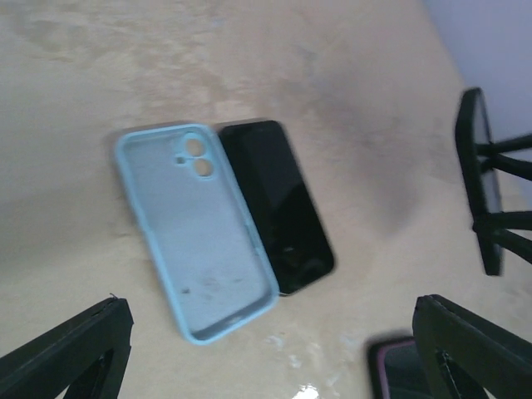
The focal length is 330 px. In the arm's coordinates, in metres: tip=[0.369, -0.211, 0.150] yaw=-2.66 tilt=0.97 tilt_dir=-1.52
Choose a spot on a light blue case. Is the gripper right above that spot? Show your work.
Light blue case: at (194, 220)
Spot straight below the gripper: (160, 328)
Offset right in the image ≈ 0.015 m
Offset up in the image ≈ 0.074 m
Image right, in the arm's axes = (cos(yaw), sin(yaw)) = (cos(-2.66), sin(-2.66)) = (-0.886, -0.463)
Image up, in the arm's axes = (-sin(yaw), cos(yaw)) = (0.463, -0.886)
Move = offset right × image right + offset up × image up = 0.015 × (-0.886, -0.463) + 0.074 × (0.463, -0.886) = (0.021, -0.073) m
Goal = tip + move = (0.369, -0.211) + (0.021, -0.073) = (0.390, -0.284) m
Length of the move = √(0.021² + (-0.073)²) = 0.076 m
Lined up (within 0.02 m)? 0.076 ≥ 0.02, so no
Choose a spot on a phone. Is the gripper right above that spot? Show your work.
Phone: at (263, 162)
Spot straight below the gripper: (160, 328)
Offset right in the image ≈ 0.069 m
Offset up in the image ≈ 0.133 m
Image right, in the arm's axes = (cos(yaw), sin(yaw)) = (cos(-2.66), sin(-2.66)) = (-0.886, -0.463)
Image up, in the arm's axes = (-sin(yaw), cos(yaw)) = (0.463, -0.886)
Move = offset right × image right + offset up × image up = 0.069 × (-0.886, -0.463) + 0.133 × (0.463, -0.886) = (0.000, -0.150) m
Goal = tip + move = (0.369, -0.211) + (0.000, -0.150) = (0.369, -0.361) m
Length of the move = √(0.000² + (-0.150)²) = 0.150 m
Lined up (within 0.02 m)? 0.150 ≥ 0.02, so no
